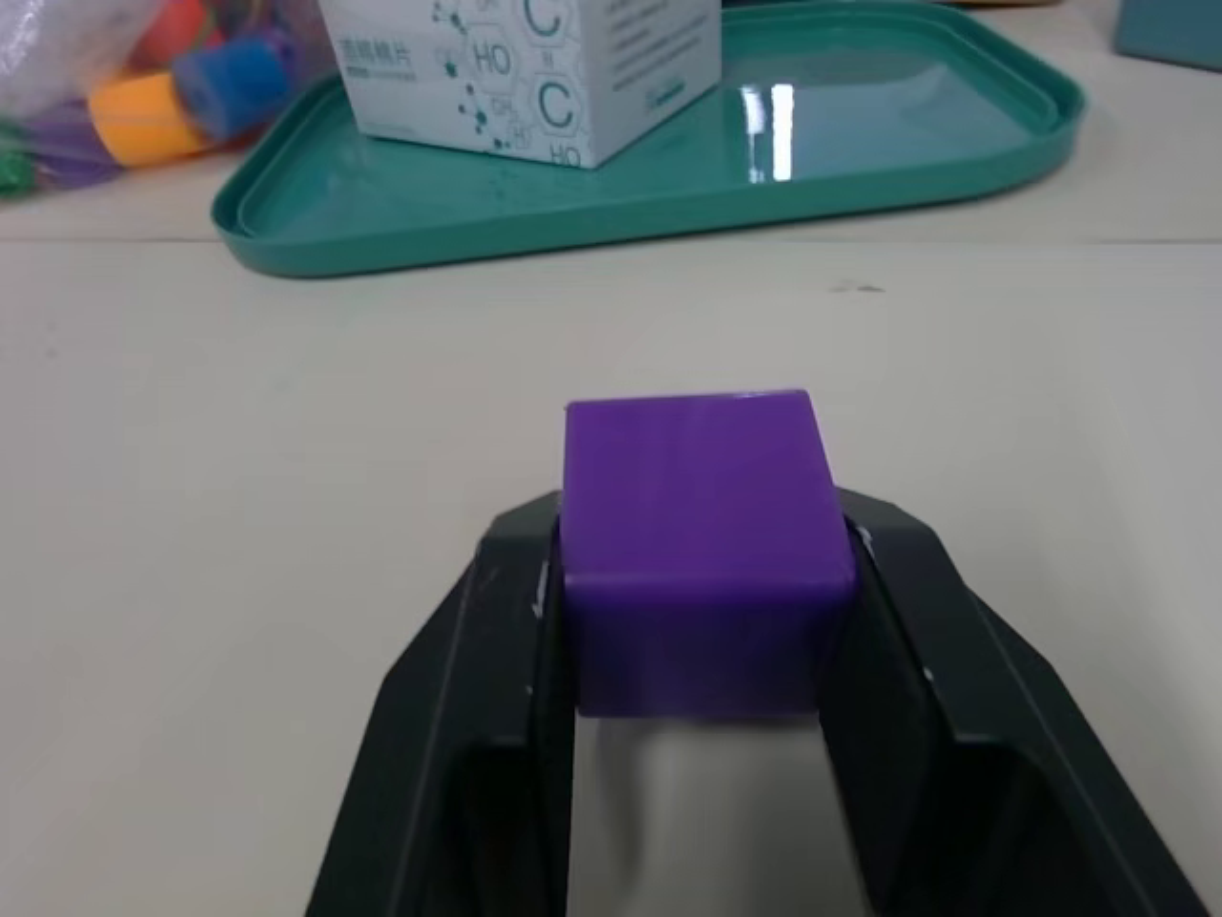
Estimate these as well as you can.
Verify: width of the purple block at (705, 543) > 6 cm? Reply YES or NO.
NO
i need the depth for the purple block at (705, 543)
I'd estimate 2.9 in.
